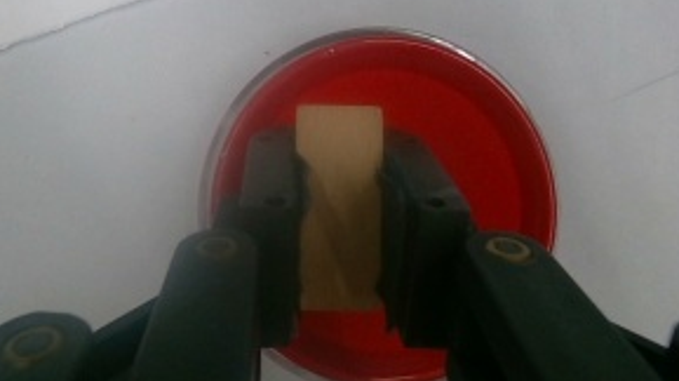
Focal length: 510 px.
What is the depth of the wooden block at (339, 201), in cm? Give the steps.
Physical size ~ 3.7 cm
Edge pixels: (339, 107), (339, 309)
Size in the image = 309 - 107 = 202 px
Distance from the camera = focal length * physical size / size in the image = 510 * 3.7 / 202 = 9.3 cm
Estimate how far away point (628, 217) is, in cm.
13.0
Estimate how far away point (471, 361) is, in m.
0.07
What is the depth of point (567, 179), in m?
0.13
